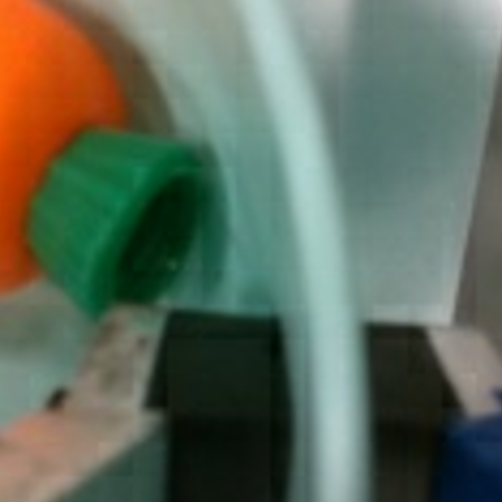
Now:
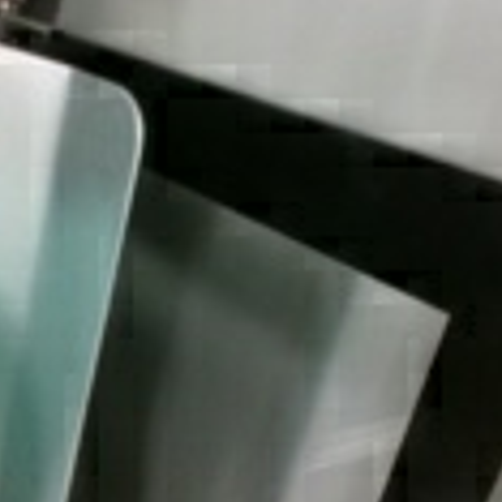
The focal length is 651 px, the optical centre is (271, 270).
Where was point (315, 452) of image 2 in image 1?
out of view
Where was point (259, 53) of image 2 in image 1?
out of view
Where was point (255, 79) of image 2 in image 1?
out of view
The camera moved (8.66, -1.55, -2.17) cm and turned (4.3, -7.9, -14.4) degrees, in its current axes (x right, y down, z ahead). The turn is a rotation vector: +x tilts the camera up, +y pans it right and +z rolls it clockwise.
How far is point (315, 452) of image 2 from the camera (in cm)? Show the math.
Match in image 1: out of view, so can't triangulate
Estimated depth ≈ 18.3 cm
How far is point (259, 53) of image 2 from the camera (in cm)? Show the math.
Match in image 1: out of view, so can't triangulate
Estimated depth ≈ 18.3 cm
